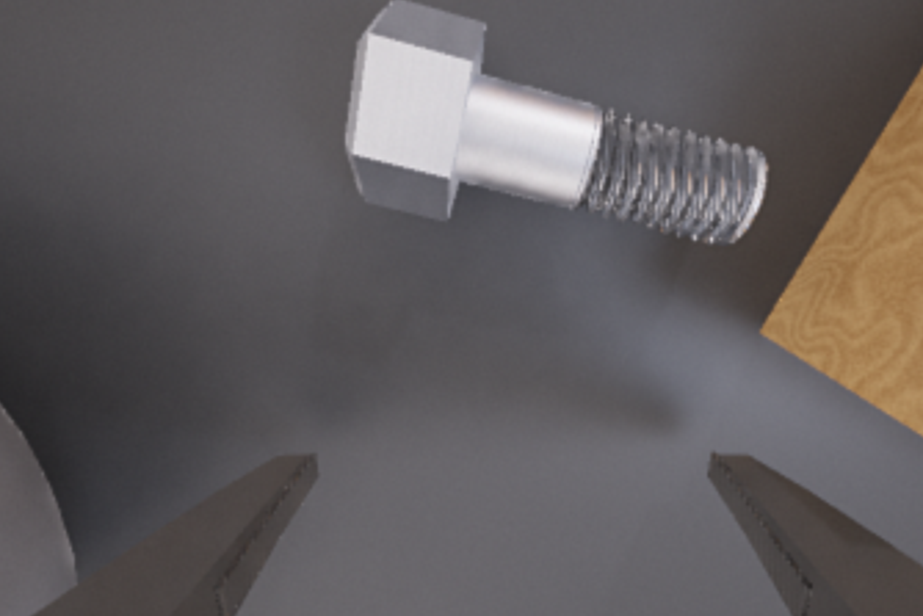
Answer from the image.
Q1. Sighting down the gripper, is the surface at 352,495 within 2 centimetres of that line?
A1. No.

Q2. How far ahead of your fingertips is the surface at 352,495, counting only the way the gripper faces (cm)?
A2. 1.3 centimetres.

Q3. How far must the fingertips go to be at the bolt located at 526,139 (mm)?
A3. 73 millimetres.

